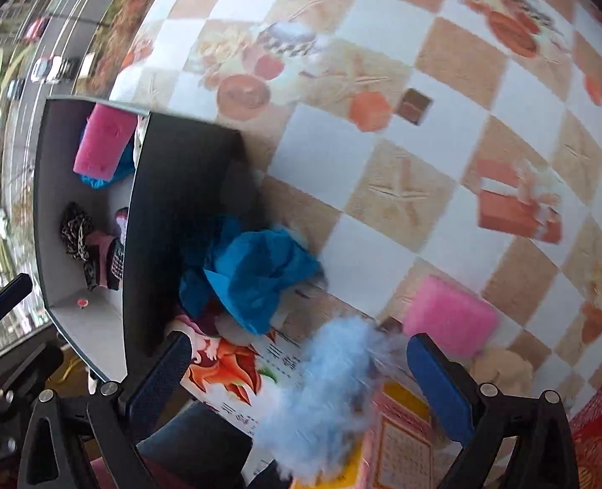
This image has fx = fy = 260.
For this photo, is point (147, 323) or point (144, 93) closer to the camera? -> That would be point (147, 323).
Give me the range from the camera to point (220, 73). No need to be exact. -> Close to 7 in.
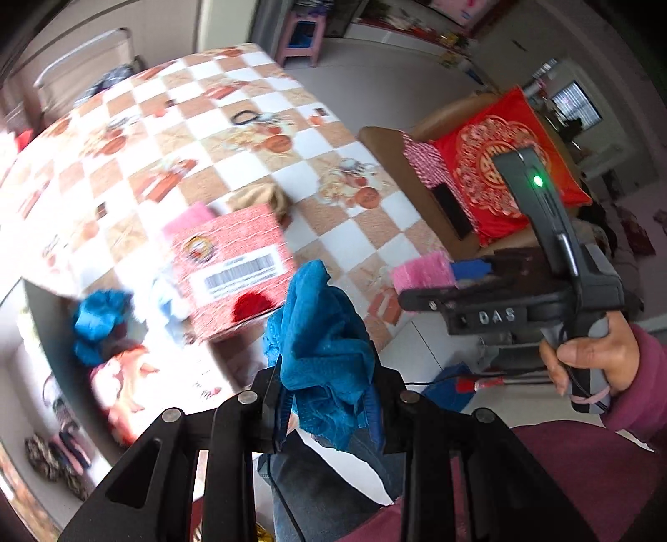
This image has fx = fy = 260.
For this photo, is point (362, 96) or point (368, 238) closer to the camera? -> That would be point (368, 238).
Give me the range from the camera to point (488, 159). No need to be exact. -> Close to 23 in.
